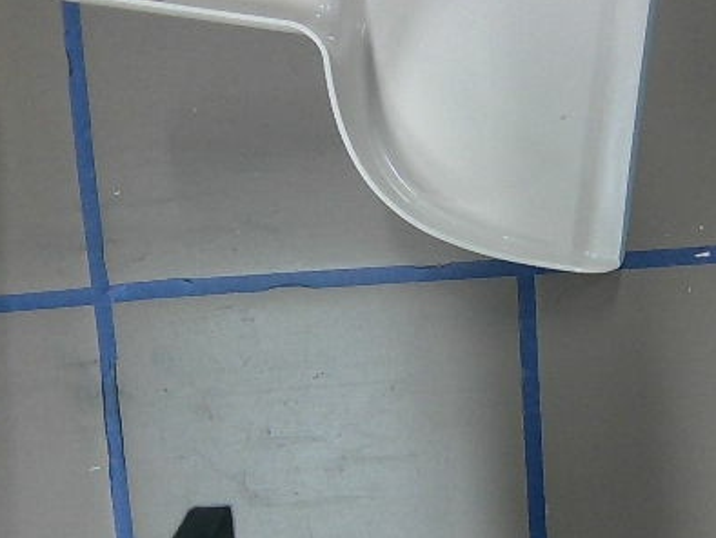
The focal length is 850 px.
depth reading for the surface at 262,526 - 49.1 cm
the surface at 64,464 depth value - 50.2 cm
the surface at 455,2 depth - 46.1 cm
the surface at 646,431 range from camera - 46.4 cm
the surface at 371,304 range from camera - 47.7 cm
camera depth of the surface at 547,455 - 47.1 cm
